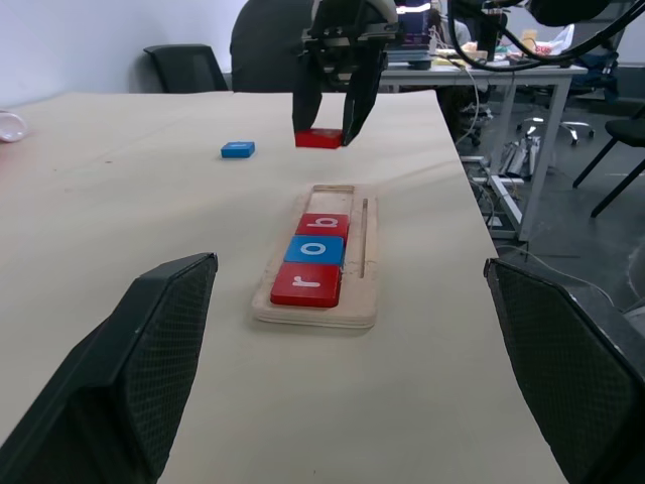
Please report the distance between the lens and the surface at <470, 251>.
~25.0 centimeters
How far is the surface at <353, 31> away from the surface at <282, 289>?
~19.2 centimeters
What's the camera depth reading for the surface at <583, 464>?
~6.5 centimeters
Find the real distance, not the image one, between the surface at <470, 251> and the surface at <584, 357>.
~19.3 centimeters
